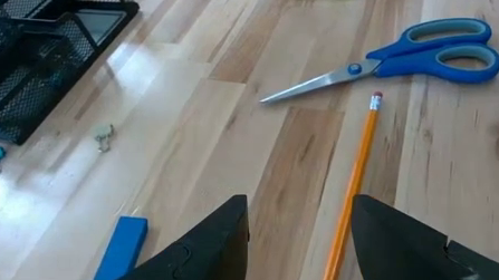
Question: What is the projected distance from the fingertips to the small blue block along the approach direction in centimetres? Tell me briefly.
Answer: I'd say 9.7 cm.

Question: The small blue block left of the gripper? Yes or no?
Answer: Yes

